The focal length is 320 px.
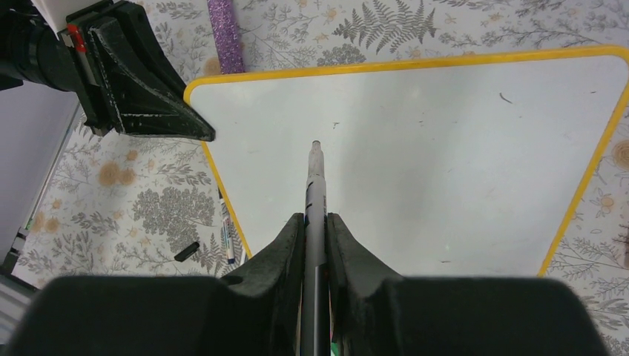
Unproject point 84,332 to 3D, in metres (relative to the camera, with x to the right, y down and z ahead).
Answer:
(-0.022, 0.014, 0.030)

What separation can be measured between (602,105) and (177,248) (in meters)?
0.537

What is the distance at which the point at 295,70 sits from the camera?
258mm

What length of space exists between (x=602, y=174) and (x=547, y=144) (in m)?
0.214

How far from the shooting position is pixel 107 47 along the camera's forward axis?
0.239m

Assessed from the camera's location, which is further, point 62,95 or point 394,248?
point 62,95

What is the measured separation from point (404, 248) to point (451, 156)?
13.3 cm

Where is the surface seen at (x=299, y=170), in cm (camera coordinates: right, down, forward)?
(-1.8, -1.1, 32.0)

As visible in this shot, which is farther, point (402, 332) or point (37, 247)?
point (37, 247)

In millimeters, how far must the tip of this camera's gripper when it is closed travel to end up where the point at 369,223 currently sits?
213

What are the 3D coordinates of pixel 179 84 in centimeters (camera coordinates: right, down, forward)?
(-12.5, -8.8, 29.0)

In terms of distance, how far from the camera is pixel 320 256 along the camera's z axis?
119 millimetres

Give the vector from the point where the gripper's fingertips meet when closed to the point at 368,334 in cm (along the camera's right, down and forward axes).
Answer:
(0.9, 0.6, -9.9)

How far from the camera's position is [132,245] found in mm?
527

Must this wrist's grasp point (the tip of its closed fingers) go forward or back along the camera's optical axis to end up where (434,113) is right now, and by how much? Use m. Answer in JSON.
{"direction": "forward", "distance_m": 0.109}

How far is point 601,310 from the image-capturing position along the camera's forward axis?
1.213 feet

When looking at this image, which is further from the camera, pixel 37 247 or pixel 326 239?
pixel 37 247

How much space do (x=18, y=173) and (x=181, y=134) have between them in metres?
0.549

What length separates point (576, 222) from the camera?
0.392 metres

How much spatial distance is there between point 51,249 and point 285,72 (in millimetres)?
578

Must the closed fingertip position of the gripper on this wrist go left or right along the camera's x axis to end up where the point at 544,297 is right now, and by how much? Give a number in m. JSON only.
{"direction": "right", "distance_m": 0.024}

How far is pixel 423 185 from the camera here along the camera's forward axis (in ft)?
1.001

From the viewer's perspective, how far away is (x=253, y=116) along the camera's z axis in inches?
11.43

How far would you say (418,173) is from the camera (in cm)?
29.8

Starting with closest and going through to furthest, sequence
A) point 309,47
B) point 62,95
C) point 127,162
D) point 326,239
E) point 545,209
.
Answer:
point 326,239, point 545,209, point 309,47, point 127,162, point 62,95

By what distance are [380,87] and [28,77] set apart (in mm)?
300

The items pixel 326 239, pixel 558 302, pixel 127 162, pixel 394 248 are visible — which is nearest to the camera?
pixel 558 302
